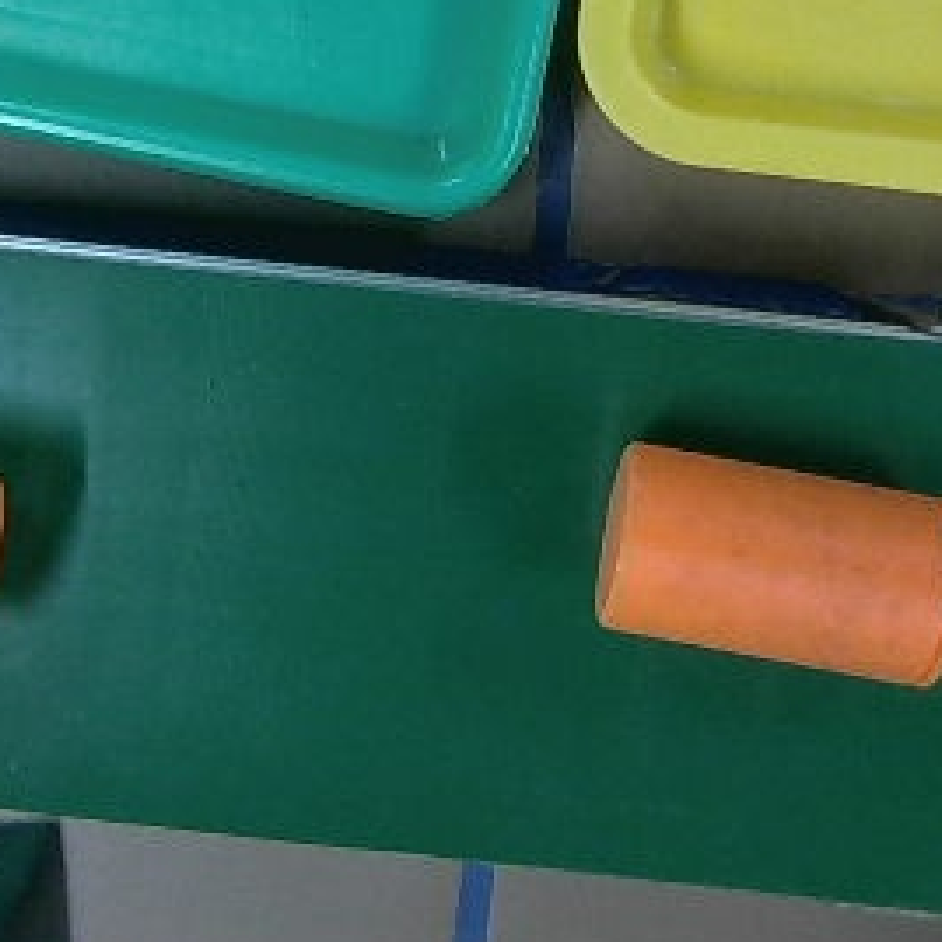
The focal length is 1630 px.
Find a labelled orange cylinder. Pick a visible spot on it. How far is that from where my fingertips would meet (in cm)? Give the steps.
Where the fingertips would meet: at (550, 849), depth ≈ 16.0 cm
Labelled orange cylinder: at (768, 562), depth ≈ 39.5 cm
Forward = object depth − fingertip depth = 39.5 − 16.0 = 23.5 cm
Right of the fingertips ≈ 7.0 cm
Down from the fingertips ≈ 1.5 cm
Straight-line distance = √(forward² + right² + down²) = √(23.5² + 7.0² + 1.5²) = 24.6 cm
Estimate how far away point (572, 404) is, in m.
0.416
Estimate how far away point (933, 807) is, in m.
0.422
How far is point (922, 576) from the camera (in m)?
0.394
